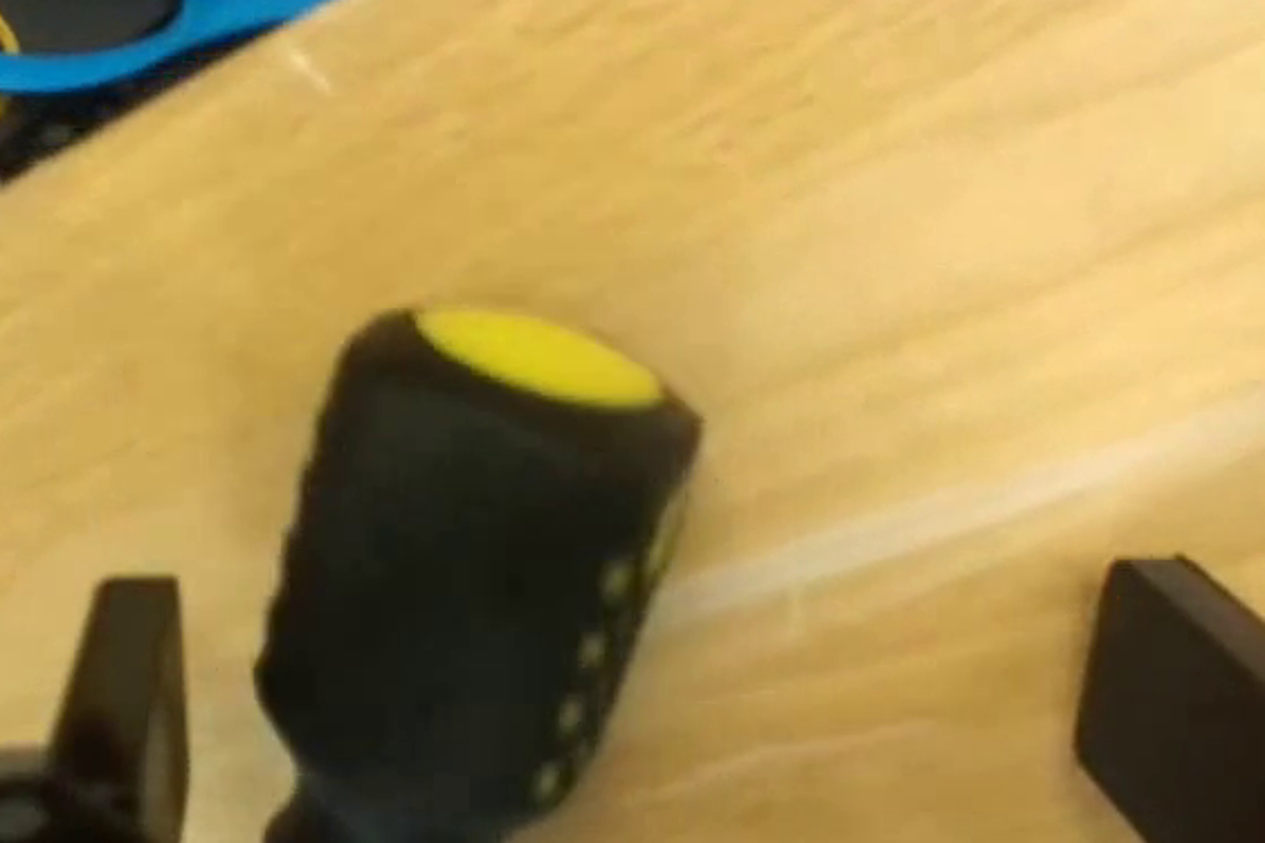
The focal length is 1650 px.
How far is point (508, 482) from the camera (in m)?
0.119
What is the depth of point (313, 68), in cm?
13.0
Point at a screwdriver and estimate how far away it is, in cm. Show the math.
Location: (454, 603)
Edge pixels: (280, 573), (621, 687)
Span in the image = √((621 − 280)² + (687 − 573)²) = 360 px
Real span ≈ 2.8 cm
Distance = focal length × real span ÷ span in the image = 1650 × 2.8 ÷ 360 = 12.8 cm
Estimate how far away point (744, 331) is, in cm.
13.2
